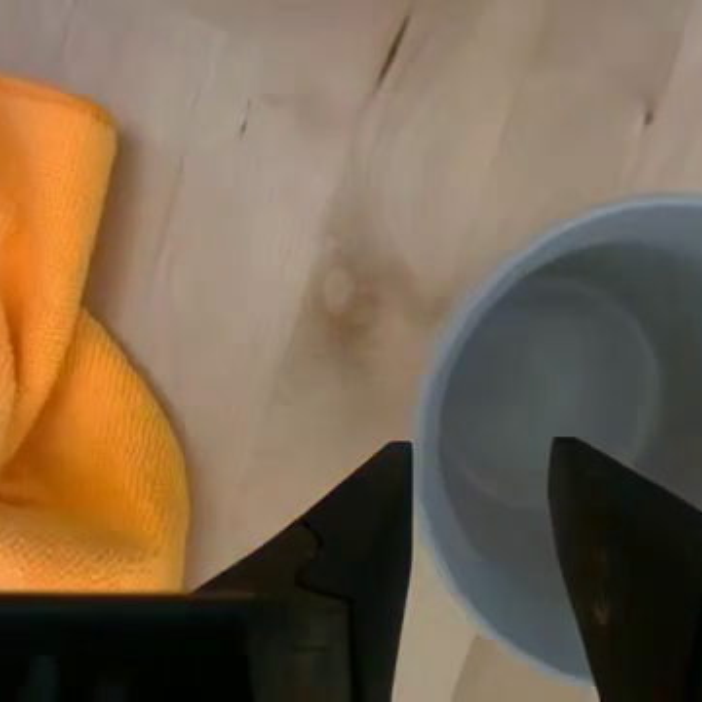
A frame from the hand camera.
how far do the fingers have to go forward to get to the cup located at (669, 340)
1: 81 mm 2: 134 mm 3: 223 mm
1
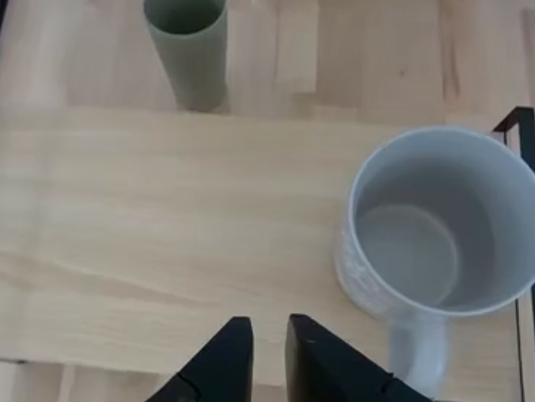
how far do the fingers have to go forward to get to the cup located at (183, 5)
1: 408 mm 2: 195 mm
1
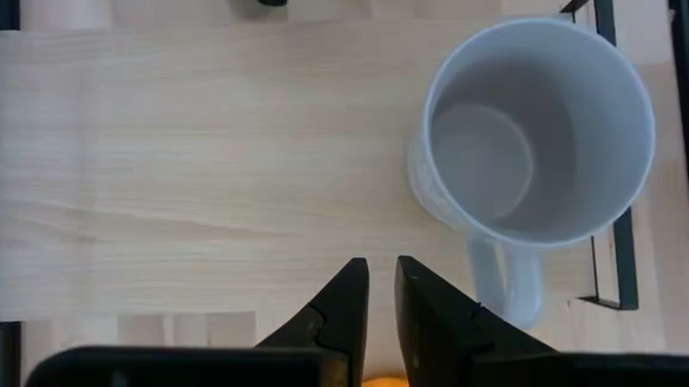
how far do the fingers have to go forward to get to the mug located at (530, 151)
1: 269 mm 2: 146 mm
2
